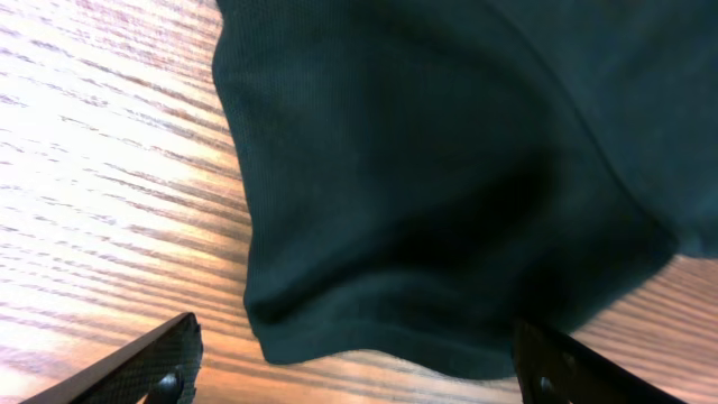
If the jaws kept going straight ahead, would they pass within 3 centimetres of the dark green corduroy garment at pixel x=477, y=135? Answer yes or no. No.
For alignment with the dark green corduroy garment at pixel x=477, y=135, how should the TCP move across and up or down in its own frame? 4.1 centimetres right and 3.8 centimetres up.
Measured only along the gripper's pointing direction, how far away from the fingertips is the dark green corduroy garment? 5.1 centimetres.
